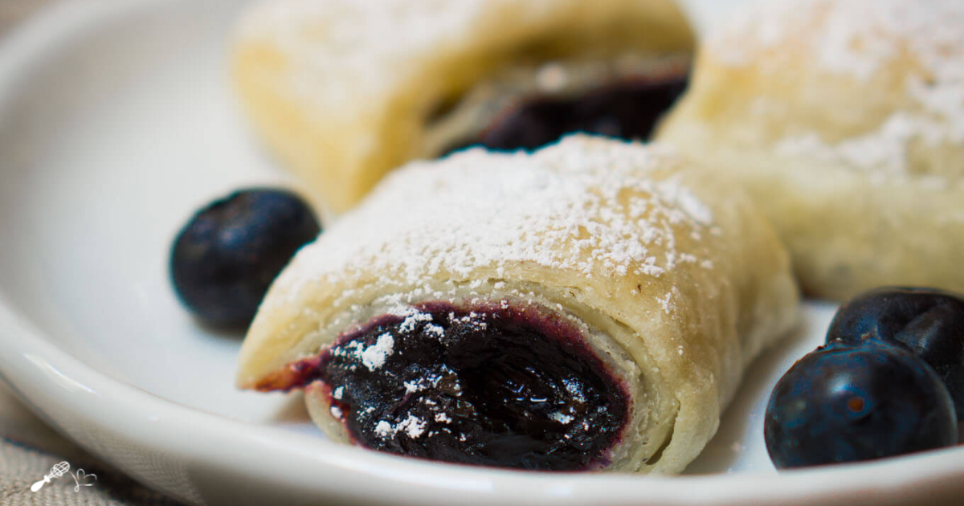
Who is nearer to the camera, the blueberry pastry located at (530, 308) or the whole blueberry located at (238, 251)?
the blueberry pastry
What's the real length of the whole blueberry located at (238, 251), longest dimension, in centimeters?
1.7 cm
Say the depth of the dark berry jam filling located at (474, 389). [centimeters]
11.7 cm
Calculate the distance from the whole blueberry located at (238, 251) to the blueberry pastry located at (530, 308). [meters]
0.040 m
